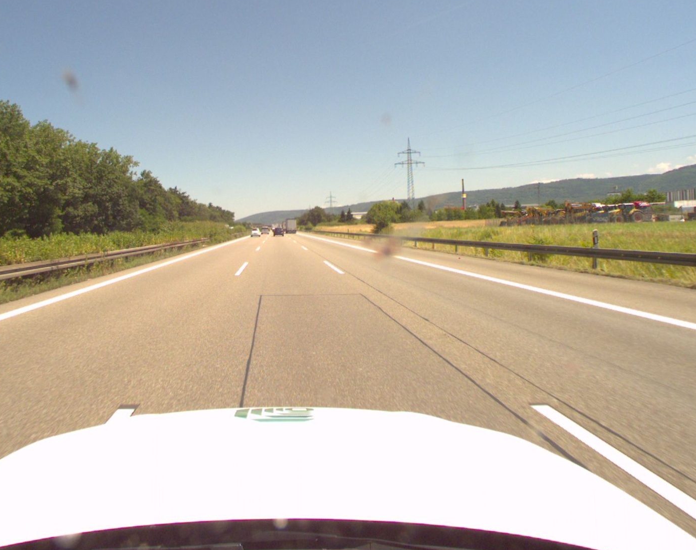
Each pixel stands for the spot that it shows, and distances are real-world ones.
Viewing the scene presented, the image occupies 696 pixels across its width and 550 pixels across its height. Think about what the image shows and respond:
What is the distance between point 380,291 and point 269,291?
8.61 ft

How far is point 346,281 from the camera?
1384 centimetres

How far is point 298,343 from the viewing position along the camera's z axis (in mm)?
6463

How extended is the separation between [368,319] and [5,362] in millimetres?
5180

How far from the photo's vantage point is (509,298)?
10739 mm

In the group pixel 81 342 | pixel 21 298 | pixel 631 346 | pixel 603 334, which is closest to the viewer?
pixel 81 342

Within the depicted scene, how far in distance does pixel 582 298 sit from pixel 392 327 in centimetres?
531

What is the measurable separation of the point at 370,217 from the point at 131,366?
59449 mm

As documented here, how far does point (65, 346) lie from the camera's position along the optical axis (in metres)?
6.01

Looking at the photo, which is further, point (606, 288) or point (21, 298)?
point (606, 288)

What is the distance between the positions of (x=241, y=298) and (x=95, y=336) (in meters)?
4.16

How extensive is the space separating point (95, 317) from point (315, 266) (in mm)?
11131

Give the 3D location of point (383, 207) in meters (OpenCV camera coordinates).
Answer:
(4.02, -8.66, 63.13)

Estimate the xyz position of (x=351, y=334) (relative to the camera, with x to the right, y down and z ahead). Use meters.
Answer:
(-0.03, 0.81, 7.11)

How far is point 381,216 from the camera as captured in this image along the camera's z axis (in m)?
62.8

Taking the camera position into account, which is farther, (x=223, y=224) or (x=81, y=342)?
(x=223, y=224)

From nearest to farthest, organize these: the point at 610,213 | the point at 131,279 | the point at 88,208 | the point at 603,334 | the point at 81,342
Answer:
1. the point at 81,342
2. the point at 603,334
3. the point at 131,279
4. the point at 88,208
5. the point at 610,213

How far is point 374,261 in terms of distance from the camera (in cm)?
2163

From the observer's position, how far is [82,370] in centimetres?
501

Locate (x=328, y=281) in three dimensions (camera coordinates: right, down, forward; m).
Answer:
(-0.68, 0.16, 13.84)

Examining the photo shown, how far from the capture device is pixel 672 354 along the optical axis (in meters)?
6.40

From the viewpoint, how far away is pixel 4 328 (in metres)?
6.88

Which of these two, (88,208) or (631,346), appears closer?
(631,346)
